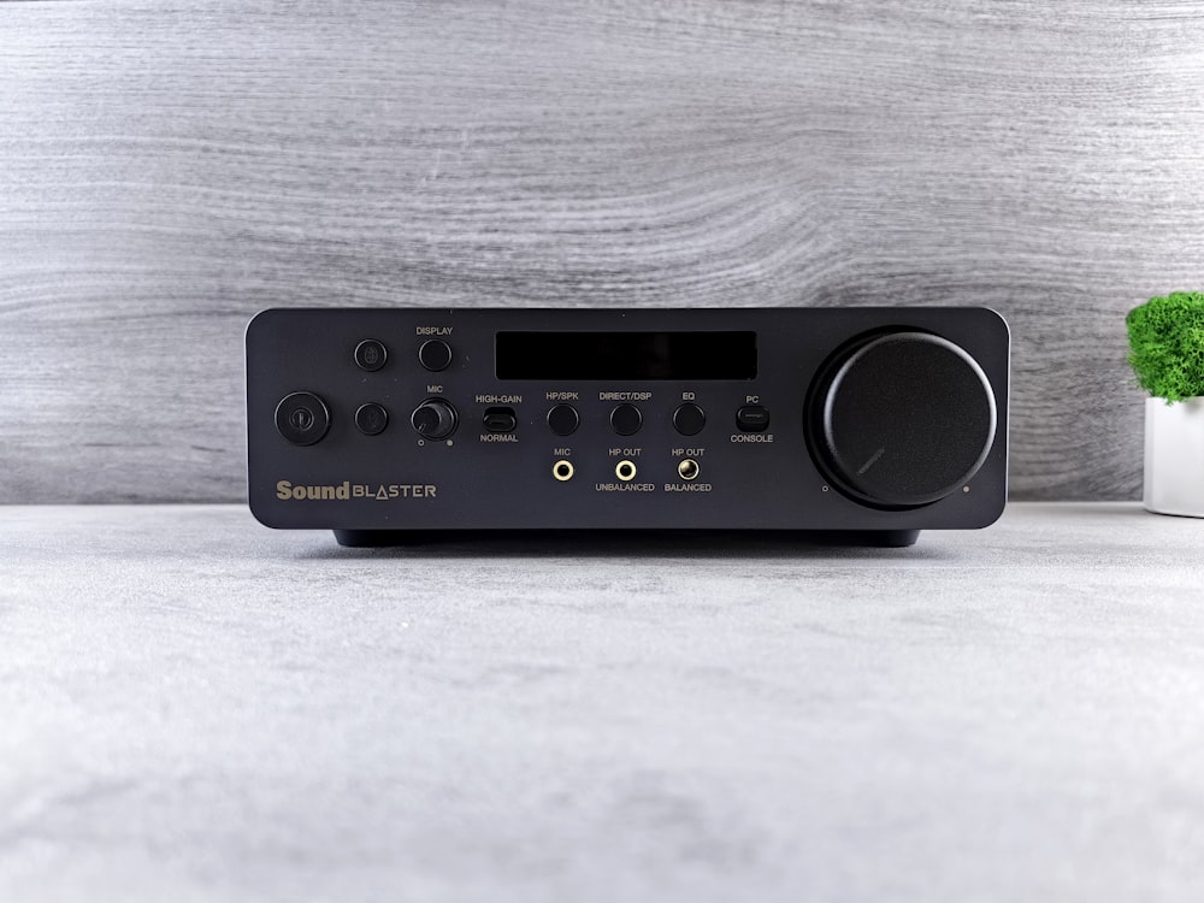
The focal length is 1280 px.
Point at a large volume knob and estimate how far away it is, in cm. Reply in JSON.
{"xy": [901, 419], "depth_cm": 38.0}
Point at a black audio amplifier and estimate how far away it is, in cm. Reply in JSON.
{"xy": [626, 422], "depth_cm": 38.5}
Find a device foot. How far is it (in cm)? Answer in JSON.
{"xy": [376, 538], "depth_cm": 41.7}
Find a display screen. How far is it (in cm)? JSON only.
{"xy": [625, 354], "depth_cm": 38.8}
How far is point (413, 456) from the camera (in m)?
0.39
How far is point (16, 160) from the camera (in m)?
0.55
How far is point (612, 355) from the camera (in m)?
0.39
